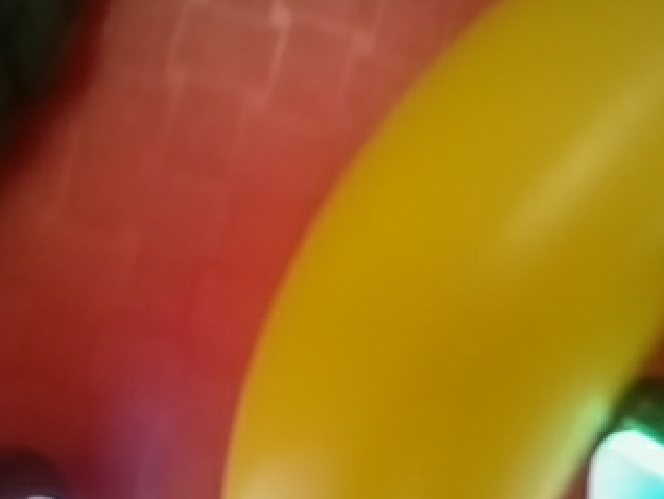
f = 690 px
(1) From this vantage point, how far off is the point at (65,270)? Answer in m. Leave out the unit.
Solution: 0.08
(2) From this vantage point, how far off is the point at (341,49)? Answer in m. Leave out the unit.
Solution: 0.08
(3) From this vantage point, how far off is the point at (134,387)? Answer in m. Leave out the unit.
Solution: 0.08
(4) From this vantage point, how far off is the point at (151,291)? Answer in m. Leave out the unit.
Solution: 0.08
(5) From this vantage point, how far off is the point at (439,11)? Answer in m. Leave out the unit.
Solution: 0.08
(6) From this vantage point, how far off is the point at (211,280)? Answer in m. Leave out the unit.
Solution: 0.08
